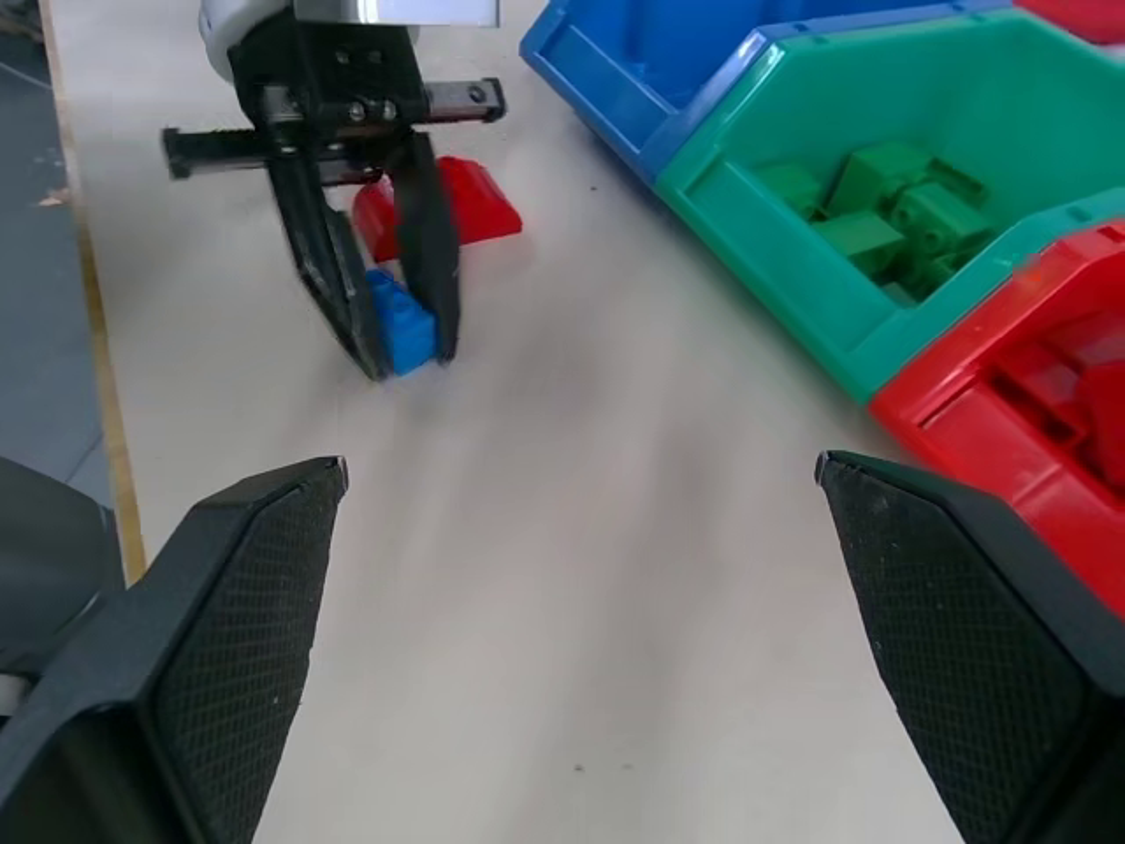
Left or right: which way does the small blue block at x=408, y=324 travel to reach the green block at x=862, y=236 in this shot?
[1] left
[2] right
[2] right
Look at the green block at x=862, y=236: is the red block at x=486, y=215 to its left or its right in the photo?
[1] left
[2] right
[1] left
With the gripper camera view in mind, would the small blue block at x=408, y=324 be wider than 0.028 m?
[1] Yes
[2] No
[2] No
